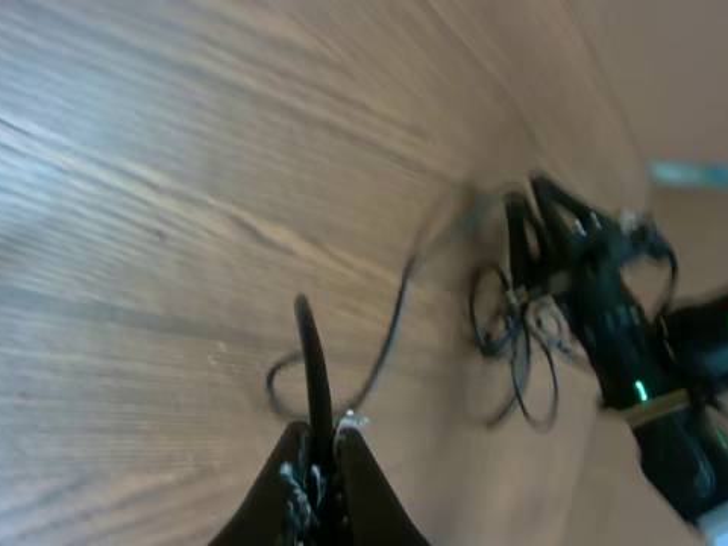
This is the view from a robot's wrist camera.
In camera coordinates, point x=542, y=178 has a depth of 18 inches.
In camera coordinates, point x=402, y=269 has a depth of 17 inches.
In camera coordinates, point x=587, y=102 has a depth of 27 inches.
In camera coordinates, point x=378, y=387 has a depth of 17 inches.
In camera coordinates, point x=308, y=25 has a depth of 12 inches.
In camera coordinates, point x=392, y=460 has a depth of 18 inches.
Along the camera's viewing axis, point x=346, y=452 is 3 inches out.
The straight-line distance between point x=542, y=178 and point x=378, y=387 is 9 inches.
